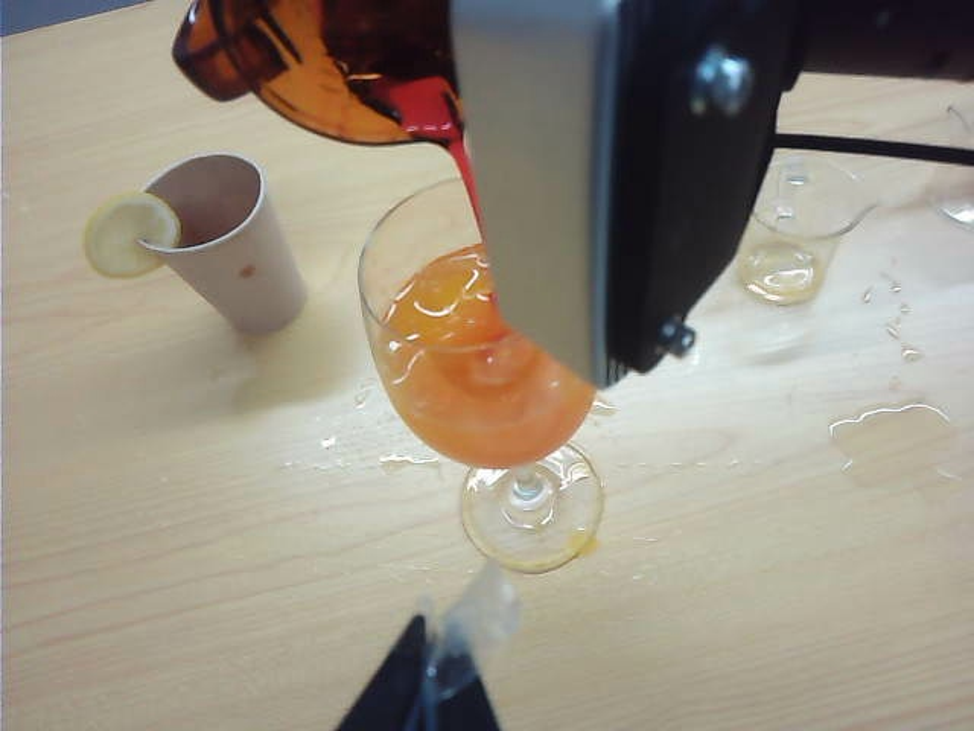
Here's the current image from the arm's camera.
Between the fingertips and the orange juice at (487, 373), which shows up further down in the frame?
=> The fingertips.
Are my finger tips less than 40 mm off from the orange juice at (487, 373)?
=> No.
